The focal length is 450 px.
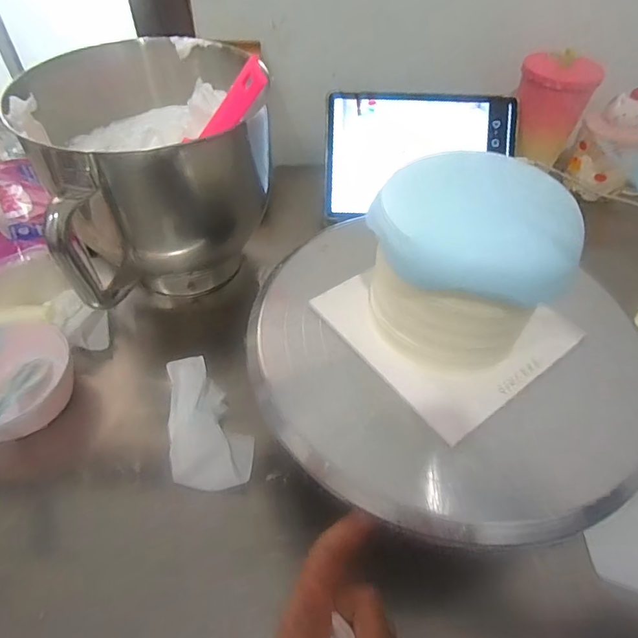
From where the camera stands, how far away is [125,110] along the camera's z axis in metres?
0.494

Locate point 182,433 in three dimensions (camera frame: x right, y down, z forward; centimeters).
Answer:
(-12.1, 10.1, 39.6)

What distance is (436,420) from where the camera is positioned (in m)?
0.285

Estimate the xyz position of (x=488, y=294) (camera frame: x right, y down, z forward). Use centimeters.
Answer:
(9.2, -1.3, 24.4)

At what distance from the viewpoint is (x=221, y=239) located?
50.1 cm

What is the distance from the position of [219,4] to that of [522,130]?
0.435 m

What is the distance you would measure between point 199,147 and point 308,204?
259mm

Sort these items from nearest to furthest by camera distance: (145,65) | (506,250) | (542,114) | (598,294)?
(506,250) → (598,294) → (145,65) → (542,114)

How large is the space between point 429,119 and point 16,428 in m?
0.601

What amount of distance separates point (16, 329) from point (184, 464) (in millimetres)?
253

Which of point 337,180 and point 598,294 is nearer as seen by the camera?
point 598,294

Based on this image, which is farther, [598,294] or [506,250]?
[598,294]

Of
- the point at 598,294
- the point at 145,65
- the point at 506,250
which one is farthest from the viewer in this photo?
the point at 145,65

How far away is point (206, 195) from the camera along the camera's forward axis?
0.448 m

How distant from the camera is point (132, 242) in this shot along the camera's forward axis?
45.5 centimetres

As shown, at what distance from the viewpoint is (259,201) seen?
50.0 cm

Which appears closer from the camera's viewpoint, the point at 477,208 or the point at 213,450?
the point at 477,208

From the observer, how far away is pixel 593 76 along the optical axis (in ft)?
1.842

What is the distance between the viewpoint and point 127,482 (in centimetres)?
39.6

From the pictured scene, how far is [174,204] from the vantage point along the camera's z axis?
441 millimetres

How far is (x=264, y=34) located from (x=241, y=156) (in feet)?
0.937

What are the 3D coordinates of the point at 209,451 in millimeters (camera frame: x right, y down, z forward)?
(-93, 113, 384)

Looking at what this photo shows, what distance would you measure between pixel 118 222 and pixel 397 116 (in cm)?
39.2
